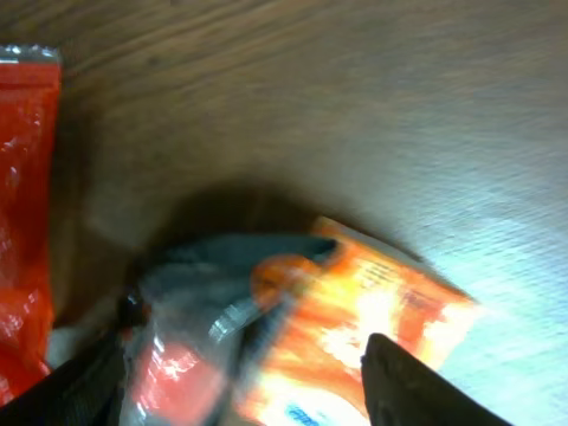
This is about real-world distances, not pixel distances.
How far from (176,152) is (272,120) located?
0.04 metres

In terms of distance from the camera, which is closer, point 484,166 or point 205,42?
point 205,42

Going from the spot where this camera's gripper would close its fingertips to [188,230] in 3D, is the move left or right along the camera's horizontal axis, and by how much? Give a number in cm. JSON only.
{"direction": "left", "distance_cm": 2.5}

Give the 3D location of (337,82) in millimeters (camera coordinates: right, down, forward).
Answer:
(18, -44, 131)

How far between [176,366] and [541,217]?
0.14m

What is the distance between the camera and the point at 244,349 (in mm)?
125

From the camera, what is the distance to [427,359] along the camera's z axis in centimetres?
13.4

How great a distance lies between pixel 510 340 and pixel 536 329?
1.1 centimetres

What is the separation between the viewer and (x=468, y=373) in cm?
17.3

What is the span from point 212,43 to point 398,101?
6.6 centimetres

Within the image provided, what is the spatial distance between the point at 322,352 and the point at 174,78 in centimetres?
10.2

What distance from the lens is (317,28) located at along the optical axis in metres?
0.13

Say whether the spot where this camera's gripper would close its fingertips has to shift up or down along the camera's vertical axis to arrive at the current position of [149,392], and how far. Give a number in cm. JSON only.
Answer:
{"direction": "down", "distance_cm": 2.2}

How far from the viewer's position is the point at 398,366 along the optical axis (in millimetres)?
78

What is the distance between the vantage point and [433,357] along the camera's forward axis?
0.444 ft

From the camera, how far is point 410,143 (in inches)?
5.55

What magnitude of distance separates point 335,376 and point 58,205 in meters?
0.11

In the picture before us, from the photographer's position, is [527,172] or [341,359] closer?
[341,359]

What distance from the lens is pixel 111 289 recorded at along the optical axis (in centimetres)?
14.0

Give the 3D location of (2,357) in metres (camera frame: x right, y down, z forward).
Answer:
(-0.084, 0.044, 0.106)

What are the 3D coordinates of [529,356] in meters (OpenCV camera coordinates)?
(0.104, 0.061, 0.175)

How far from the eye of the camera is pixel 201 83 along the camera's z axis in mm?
125

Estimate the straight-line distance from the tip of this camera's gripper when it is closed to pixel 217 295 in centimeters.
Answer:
2.3

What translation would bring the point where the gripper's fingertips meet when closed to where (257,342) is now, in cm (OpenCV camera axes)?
(0.2, 0.8, 3.0)
